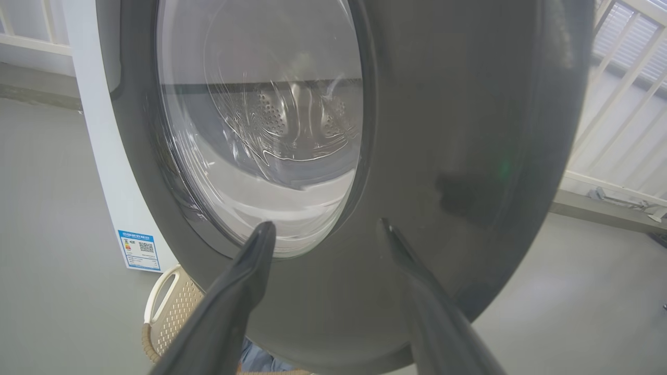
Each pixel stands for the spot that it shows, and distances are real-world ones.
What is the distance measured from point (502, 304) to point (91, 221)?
3.759 feet

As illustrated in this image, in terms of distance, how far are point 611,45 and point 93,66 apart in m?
1.697

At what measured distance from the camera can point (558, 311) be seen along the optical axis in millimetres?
764

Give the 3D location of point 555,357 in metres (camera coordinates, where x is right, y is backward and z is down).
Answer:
(0.570, -0.625, 0.449)

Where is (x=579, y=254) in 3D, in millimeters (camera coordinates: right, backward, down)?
(1068, -1074, 317)

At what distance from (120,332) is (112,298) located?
0.081m

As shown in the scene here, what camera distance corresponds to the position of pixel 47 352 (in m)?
0.400

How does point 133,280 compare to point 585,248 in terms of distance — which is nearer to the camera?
point 133,280

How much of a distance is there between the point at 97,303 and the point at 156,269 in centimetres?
11.2

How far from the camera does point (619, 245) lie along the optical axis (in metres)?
1.242

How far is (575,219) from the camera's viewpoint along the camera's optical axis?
1.361m

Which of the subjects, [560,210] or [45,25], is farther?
[560,210]

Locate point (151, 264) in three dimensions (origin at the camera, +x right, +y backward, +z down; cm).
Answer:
(-37.7, -53.9, 17.7)

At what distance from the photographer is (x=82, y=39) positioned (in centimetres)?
32.2

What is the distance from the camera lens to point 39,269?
51.1 centimetres

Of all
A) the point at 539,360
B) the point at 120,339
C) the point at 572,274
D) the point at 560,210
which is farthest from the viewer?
the point at 560,210

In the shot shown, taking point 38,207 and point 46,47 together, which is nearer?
point 38,207

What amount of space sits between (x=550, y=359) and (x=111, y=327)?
38.59 inches

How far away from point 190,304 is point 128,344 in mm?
120

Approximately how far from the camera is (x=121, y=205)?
459 millimetres

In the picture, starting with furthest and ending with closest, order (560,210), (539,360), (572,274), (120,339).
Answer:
(560,210)
(572,274)
(539,360)
(120,339)

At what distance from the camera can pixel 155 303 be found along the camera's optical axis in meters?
0.402

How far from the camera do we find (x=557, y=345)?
0.657 meters
